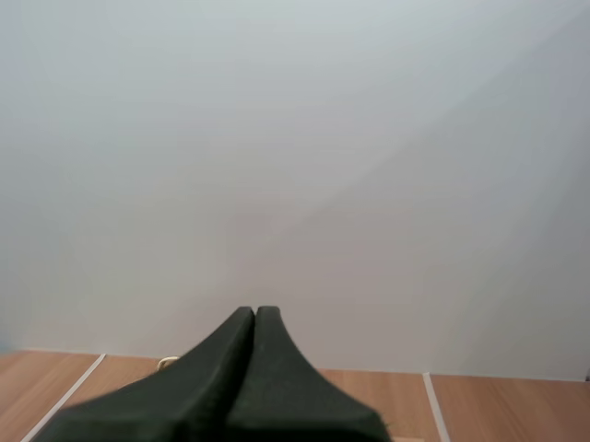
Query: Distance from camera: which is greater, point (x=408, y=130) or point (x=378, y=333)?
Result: Point (x=378, y=333)
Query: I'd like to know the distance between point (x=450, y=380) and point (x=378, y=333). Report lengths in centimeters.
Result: 14.5 cm
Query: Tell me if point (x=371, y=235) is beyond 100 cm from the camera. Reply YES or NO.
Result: NO
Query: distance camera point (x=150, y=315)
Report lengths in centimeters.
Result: 65.7 cm
